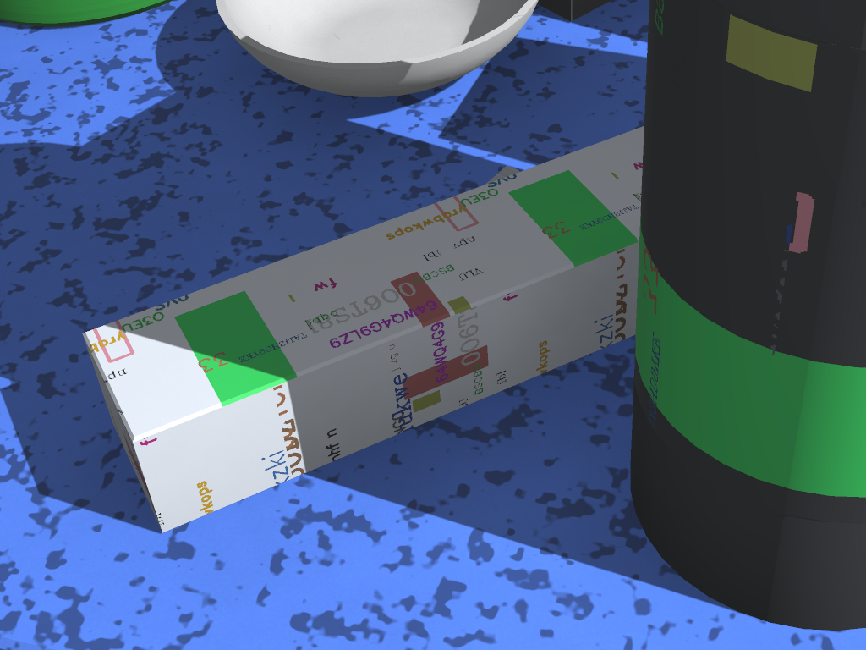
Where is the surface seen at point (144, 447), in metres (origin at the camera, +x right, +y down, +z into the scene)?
(-0.070, 0.030, 0.331)

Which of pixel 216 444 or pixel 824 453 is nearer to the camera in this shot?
pixel 824 453

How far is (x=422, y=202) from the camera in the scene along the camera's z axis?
445 millimetres

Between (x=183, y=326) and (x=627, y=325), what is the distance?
0.124 meters

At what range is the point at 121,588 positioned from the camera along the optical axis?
0.341 metres

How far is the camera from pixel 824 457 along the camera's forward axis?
27.8cm

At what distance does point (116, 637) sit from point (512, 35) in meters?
0.247

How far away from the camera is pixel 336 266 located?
14.52 inches

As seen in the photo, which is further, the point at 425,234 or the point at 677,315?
the point at 425,234

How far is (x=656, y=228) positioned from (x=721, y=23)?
5.8cm

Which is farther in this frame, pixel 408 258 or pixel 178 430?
pixel 408 258

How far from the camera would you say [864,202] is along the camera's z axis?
0.234m

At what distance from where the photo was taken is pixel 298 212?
446mm

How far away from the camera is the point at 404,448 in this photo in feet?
1.208

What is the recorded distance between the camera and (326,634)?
32.7 cm

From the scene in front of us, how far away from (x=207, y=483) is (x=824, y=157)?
0.603 ft

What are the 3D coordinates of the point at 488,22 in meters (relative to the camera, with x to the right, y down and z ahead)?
(0.021, -0.112, 0.509)
